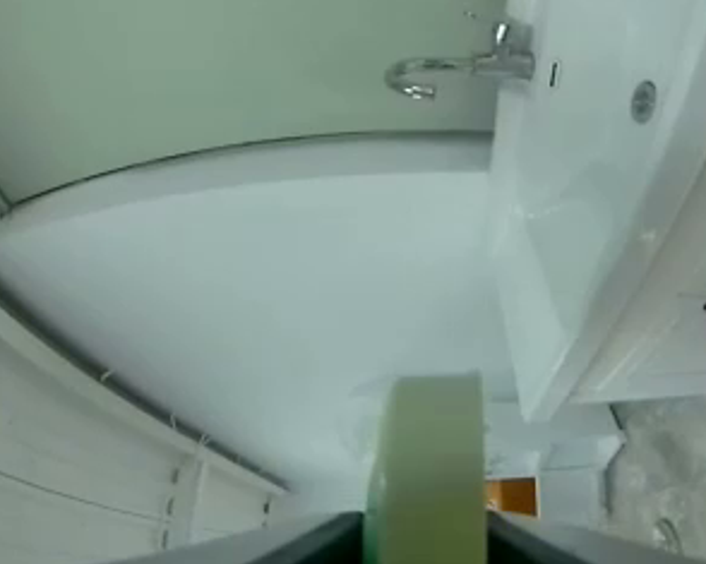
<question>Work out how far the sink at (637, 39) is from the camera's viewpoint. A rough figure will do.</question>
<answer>17 inches</answer>
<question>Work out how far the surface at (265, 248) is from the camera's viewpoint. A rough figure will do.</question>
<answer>42 inches</answer>
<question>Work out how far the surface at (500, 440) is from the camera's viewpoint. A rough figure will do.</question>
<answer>59 inches</answer>
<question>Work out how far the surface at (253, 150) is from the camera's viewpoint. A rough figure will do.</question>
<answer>40 inches</answer>
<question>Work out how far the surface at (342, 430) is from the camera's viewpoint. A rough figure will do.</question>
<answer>69 inches</answer>
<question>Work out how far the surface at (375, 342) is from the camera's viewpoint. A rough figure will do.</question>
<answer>55 inches</answer>
